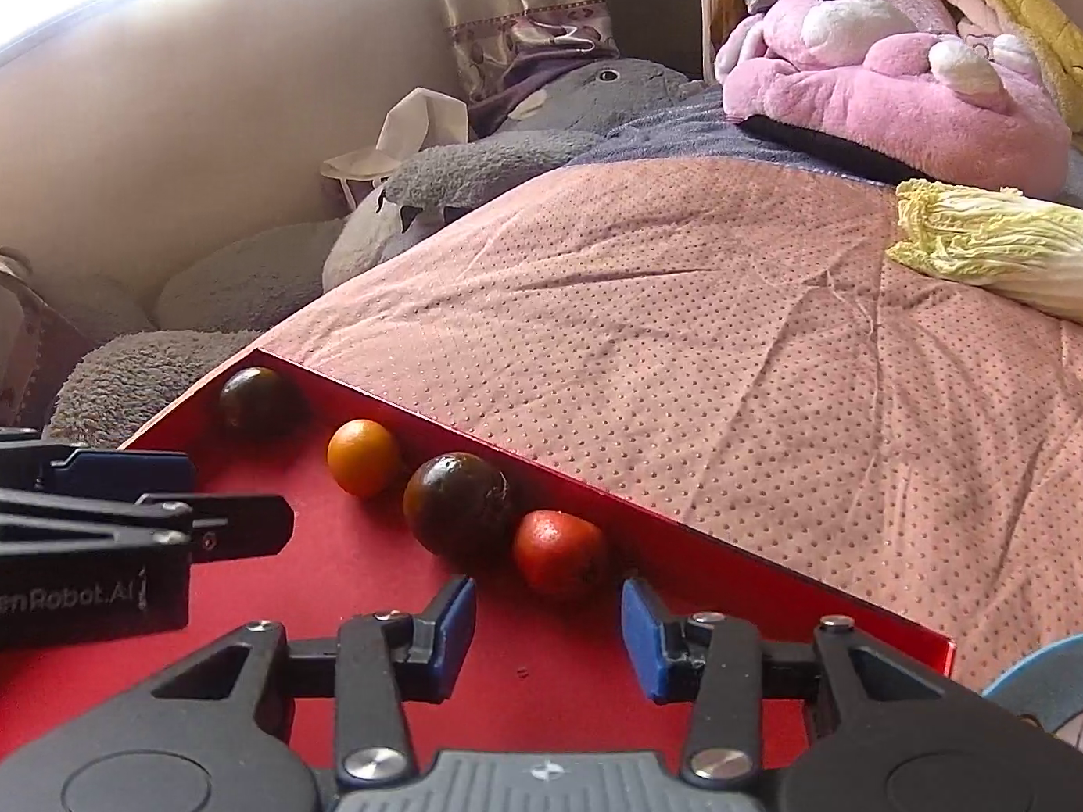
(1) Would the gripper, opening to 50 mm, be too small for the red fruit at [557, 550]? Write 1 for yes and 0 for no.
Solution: 0
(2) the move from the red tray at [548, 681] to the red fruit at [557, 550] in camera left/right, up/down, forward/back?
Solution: right: 3 mm, up: 42 mm, forward: 5 mm
